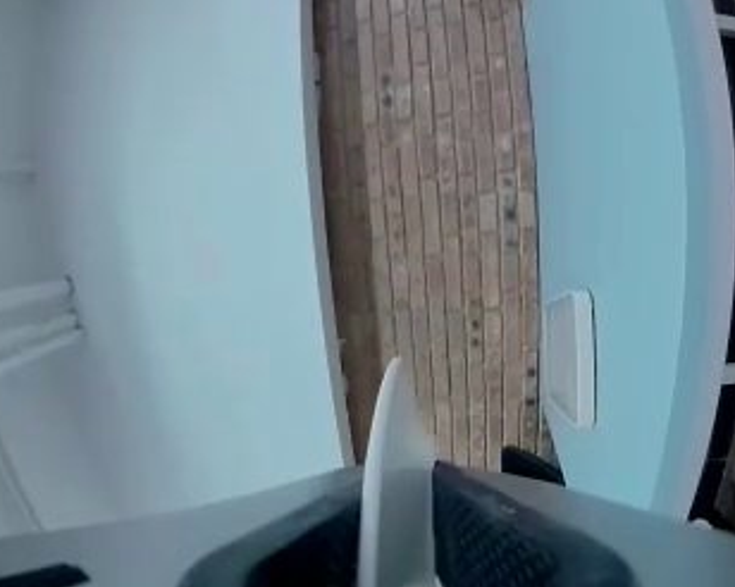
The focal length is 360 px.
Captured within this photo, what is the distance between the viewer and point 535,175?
3.191ft

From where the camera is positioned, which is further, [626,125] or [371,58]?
[371,58]

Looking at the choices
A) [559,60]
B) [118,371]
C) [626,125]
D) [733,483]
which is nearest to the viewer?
[626,125]

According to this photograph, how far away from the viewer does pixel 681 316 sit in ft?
0.790

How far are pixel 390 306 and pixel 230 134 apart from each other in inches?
30.69

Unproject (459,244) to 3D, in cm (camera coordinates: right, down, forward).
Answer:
(28.3, -15.3, 108.7)

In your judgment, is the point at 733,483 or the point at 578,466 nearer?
the point at 578,466

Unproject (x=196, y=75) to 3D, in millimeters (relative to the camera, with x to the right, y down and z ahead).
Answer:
(-619, -757, 1124)

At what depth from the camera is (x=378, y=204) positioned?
3.762 ft

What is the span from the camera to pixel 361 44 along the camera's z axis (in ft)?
3.476

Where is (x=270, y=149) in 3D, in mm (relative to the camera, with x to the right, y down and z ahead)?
(-309, -447, 1084)

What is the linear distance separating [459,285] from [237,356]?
81.0 centimetres

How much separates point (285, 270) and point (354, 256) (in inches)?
9.08

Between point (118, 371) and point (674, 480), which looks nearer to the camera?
point (674, 480)

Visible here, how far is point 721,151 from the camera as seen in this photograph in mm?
208

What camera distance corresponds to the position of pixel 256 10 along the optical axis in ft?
3.324

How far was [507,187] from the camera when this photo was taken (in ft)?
3.299

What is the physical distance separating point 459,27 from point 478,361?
42.70 inches

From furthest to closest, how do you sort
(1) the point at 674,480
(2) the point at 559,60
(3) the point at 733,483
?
(3) the point at 733,483
(2) the point at 559,60
(1) the point at 674,480

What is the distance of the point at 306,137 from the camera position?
1.047 m

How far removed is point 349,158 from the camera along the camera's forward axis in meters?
1.148

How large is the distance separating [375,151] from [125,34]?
122.8 cm

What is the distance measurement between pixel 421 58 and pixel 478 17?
8.87 inches
